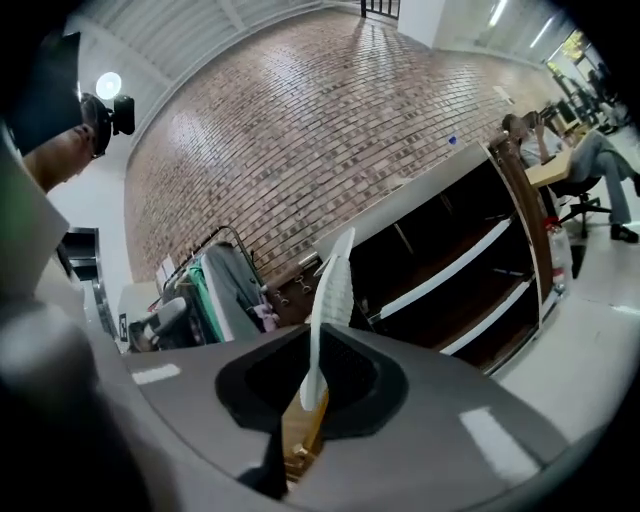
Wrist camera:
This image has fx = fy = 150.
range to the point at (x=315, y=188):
94.5 cm.
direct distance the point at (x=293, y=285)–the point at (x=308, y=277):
6.9 cm.
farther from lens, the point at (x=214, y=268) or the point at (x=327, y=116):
The point at (x=327, y=116).
